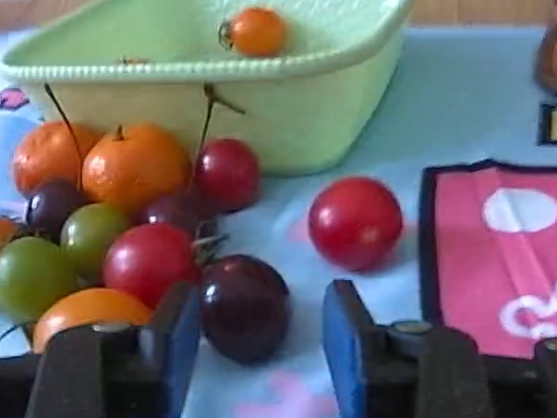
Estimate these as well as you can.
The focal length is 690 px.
### If a vertical line is drawn on the image halfway between the dark plum-coloured tomato seen at (244,308) and the mandarins seen at (137,165), is the mandarins seen at (137,165) to its right or left?
Options: right | left
left

### If the robot must leave behind whichever item appears nearer the bottom of the photo, which of the dark plum-coloured tomato seen at (244,308) or the loose red tomato seen at (354,223) does it take?
Options: the loose red tomato | the dark plum-coloured tomato
the loose red tomato

### Is pulling the dark plum-coloured tomato seen at (244,308) to the left in the photo a way to move it away from the loose red tomato seen at (354,223)?
Options: no | yes
yes

